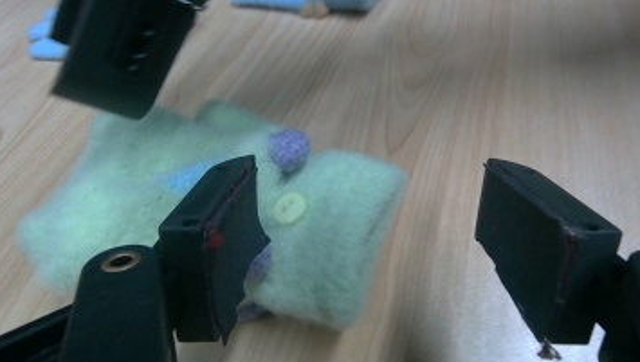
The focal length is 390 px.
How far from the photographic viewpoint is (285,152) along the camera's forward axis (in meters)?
0.112

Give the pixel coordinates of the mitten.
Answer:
(330, 218)

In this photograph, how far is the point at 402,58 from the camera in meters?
0.222

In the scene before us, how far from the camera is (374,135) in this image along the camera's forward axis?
0.617 feet

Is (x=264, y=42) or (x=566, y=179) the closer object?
(x=566, y=179)

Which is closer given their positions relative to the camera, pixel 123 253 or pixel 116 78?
pixel 123 253

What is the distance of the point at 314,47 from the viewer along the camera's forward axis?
0.240 m

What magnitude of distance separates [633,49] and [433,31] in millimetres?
107

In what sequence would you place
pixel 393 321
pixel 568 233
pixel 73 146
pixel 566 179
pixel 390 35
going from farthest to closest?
pixel 390 35
pixel 73 146
pixel 566 179
pixel 393 321
pixel 568 233

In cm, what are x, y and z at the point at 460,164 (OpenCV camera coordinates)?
(6.2, -0.7, 17.1)

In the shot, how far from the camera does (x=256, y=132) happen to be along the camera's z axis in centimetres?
12.9

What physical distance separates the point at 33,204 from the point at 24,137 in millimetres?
56

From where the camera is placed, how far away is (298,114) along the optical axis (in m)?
0.204

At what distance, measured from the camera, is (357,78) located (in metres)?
0.217

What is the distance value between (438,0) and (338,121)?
0.130 meters

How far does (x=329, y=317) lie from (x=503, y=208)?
48mm

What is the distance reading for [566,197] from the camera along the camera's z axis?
0.257ft

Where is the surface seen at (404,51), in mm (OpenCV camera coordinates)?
(50, -76, 227)
